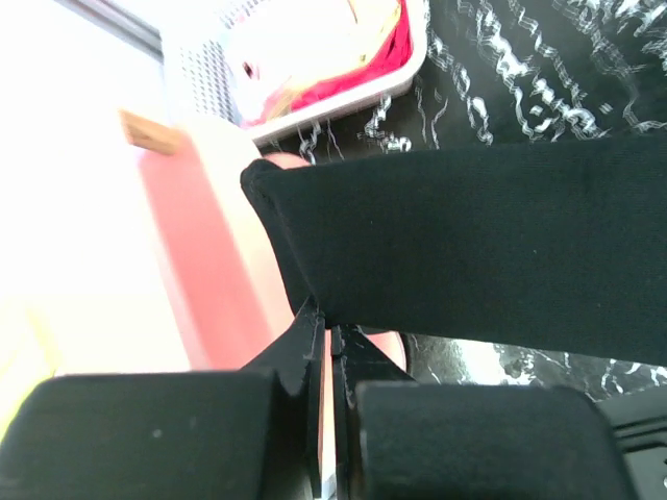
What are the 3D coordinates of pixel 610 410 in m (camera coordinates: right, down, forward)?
(0.297, 0.169, 0.433)

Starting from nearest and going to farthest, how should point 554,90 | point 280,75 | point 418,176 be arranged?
point 418,176
point 554,90
point 280,75

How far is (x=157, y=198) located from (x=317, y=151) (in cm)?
23.9

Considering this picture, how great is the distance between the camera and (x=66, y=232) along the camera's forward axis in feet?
0.823

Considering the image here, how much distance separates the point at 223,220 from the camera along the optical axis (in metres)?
0.408

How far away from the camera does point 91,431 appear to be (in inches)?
1.20

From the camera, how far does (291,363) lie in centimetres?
8.4

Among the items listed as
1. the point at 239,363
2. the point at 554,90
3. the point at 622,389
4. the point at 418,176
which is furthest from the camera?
the point at 554,90

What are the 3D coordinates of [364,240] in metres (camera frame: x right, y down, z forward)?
(0.009, -0.004, 0.122)

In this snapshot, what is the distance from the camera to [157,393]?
0.032 m

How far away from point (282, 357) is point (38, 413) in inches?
2.28

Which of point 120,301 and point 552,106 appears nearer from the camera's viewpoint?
point 120,301

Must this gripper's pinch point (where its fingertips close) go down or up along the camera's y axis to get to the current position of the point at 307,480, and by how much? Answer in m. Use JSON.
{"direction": "down", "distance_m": 0.018}

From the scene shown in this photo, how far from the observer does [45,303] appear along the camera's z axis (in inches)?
8.51

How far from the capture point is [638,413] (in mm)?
423

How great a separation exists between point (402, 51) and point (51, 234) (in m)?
0.394

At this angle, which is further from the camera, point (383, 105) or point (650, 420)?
point (383, 105)

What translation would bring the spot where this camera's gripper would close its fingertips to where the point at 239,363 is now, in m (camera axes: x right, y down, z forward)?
(-0.090, 0.086, 0.241)

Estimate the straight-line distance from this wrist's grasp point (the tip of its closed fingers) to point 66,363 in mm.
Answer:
154

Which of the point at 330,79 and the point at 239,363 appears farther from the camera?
the point at 330,79

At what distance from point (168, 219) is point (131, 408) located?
439 millimetres

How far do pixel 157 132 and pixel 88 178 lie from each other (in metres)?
0.189

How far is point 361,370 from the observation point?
0.264 ft

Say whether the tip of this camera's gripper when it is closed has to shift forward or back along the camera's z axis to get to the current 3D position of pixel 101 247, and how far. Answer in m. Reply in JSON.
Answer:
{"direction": "forward", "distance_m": 0.088}

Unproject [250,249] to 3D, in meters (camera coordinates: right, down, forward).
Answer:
(-0.082, -0.004, 0.395)

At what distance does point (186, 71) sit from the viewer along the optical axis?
1.904ft

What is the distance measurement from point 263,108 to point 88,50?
0.234 m
